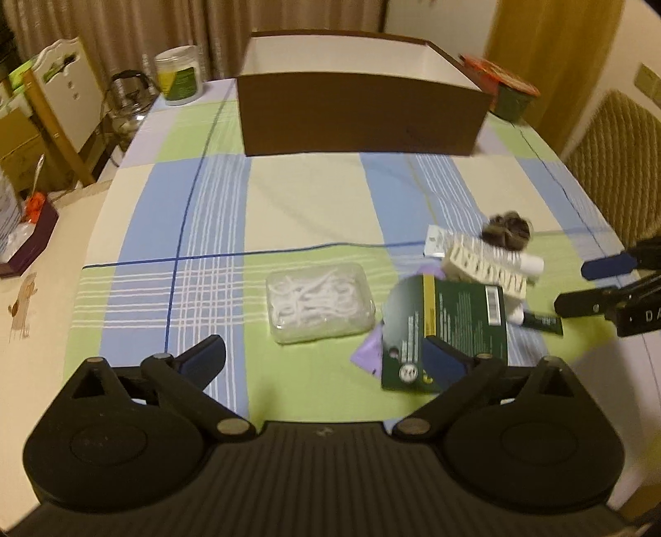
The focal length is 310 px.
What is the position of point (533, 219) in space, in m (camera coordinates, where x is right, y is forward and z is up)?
(0.293, 0.358, 0.062)

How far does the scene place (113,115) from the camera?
80.6 centimetres

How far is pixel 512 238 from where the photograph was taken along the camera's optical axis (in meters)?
0.28

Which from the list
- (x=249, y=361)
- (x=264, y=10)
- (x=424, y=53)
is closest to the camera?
(x=249, y=361)

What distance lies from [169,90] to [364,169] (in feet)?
1.28

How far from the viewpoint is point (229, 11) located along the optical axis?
3.233ft

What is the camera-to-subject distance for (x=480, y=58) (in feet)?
1.69

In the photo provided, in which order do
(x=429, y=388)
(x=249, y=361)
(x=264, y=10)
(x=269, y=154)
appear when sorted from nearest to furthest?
(x=429, y=388) < (x=249, y=361) < (x=269, y=154) < (x=264, y=10)

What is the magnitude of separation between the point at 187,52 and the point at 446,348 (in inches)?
23.29

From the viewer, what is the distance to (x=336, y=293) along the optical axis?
25.5 cm

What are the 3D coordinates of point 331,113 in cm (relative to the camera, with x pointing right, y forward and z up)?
(0.7, 34.8, 18.5)

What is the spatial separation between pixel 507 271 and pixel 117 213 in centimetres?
44.1

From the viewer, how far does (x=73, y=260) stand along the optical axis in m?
0.57

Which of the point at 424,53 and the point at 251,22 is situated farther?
the point at 251,22

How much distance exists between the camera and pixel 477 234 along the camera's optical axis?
33.4 centimetres

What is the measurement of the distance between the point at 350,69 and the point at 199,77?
0.936 ft

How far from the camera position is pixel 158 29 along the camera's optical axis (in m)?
0.93

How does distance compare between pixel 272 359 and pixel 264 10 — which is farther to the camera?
pixel 264 10

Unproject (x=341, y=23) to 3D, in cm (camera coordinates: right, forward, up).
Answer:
(7.8, 110.4, 111.0)

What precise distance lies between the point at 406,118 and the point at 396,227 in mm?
156

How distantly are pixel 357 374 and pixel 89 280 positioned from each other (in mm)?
296

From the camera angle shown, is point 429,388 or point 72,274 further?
point 72,274

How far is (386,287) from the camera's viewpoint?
0.940ft
